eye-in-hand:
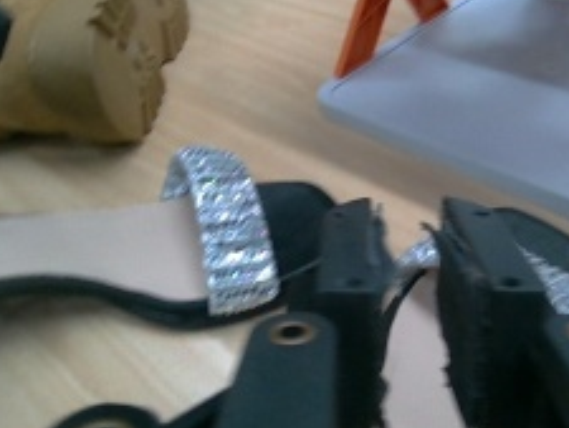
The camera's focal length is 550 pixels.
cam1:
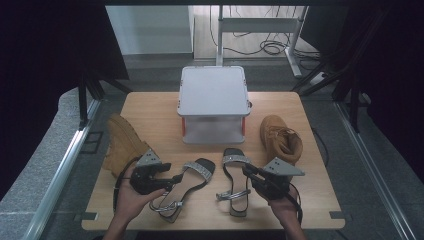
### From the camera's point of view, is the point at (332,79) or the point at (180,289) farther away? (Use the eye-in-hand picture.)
The point at (332,79)

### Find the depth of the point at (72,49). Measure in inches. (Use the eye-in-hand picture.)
13.0 inches

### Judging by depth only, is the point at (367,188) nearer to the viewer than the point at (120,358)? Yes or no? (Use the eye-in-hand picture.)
No

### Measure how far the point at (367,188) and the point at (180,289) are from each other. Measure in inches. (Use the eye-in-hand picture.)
4.7 inches

